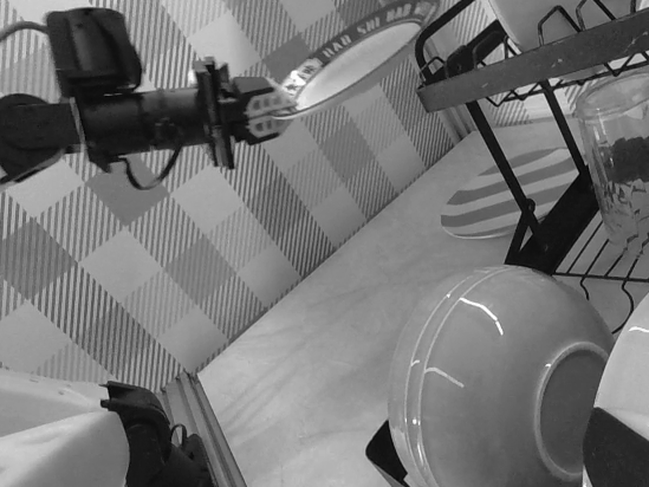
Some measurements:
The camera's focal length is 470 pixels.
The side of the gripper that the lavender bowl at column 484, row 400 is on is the right.
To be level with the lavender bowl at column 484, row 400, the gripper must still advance 0.11m.
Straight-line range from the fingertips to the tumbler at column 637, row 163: 0.36m.
